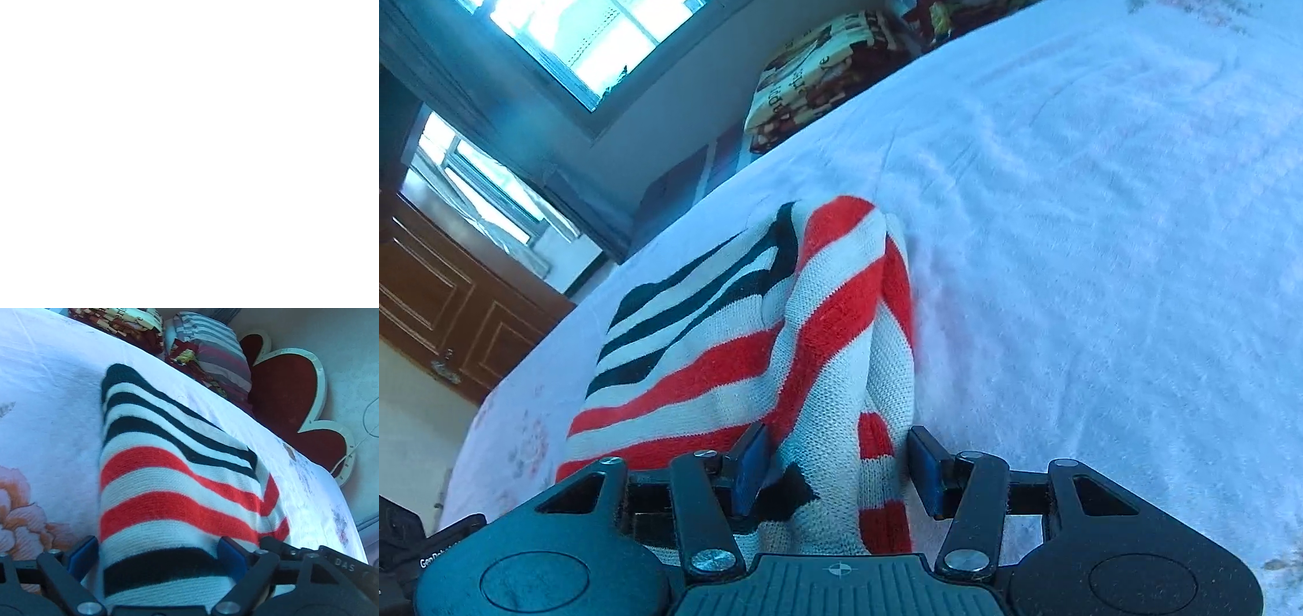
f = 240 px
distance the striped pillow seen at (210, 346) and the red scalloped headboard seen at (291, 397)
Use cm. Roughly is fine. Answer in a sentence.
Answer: The actual distance between the striped pillow seen at (210, 346) and the red scalloped headboard seen at (291, 397) is close to 59cm.
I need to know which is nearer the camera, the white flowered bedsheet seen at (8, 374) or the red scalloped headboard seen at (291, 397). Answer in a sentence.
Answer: In the comparison between the white flowered bedsheet seen at (8, 374) and the red scalloped headboard seen at (291, 397), the closer to the camera is the white flowered bedsheet.
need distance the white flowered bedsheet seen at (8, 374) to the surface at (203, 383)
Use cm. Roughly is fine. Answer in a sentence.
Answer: A string stretched from the white flowered bedsheet seen at (8, 374) to the surface at (203, 383) would measure 113cm.
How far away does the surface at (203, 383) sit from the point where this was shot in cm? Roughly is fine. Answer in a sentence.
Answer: The distance between the camera and the surface at (203, 383) comes out to 121cm.
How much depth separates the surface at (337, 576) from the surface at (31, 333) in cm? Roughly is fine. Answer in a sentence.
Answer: The depth gap between the surface at (337, 576) and the farther surface at (31, 333) is 14cm.
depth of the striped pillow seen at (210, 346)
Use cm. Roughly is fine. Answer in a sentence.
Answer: The camera depth at the striped pillow seen at (210, 346) is 120cm.
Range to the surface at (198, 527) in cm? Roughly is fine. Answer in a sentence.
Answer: Seen from the camera, the surface at (198, 527) lies at a depth of 14cm.
